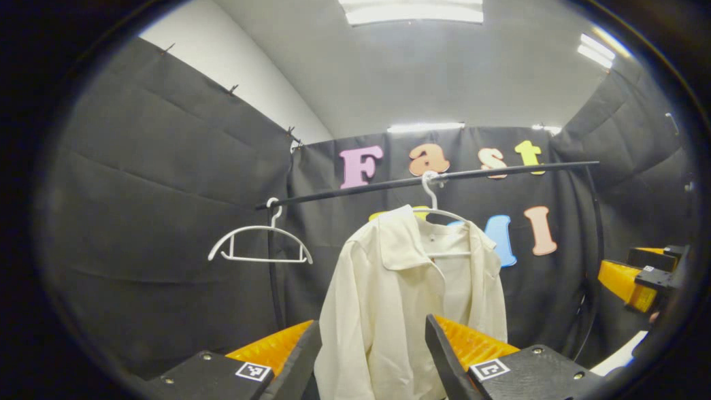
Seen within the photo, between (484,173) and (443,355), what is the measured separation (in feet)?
1.54

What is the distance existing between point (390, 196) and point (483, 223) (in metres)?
0.55

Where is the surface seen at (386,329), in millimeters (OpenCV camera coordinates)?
(48, 240, 295)

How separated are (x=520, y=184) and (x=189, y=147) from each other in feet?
5.59

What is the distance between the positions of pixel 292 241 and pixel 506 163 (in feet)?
4.50

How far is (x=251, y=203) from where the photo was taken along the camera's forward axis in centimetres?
109.8

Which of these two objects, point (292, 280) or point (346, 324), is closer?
point (346, 324)

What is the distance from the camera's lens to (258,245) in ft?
3.49

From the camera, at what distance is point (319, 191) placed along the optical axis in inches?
54.76

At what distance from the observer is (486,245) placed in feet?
1.44

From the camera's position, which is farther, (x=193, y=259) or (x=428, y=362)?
(x=193, y=259)

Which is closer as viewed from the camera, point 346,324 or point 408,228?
point 346,324

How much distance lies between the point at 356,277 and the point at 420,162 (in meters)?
1.12

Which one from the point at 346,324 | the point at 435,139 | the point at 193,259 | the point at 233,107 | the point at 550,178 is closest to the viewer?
the point at 346,324

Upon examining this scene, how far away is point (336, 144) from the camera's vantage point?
154.5 cm

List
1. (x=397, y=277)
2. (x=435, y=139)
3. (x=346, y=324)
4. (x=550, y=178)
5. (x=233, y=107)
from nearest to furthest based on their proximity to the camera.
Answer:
(x=346, y=324) < (x=397, y=277) < (x=550, y=178) < (x=233, y=107) < (x=435, y=139)

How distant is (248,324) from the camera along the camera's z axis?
0.80 metres

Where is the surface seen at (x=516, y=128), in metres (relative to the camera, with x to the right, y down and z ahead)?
(1.075, -0.577, 1.114)

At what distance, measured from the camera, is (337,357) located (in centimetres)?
27.8

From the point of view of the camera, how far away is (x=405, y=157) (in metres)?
1.33

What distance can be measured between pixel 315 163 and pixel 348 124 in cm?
174.8

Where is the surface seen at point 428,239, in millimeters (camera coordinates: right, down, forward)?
(157, 95, 443)

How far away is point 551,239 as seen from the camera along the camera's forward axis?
0.75 metres
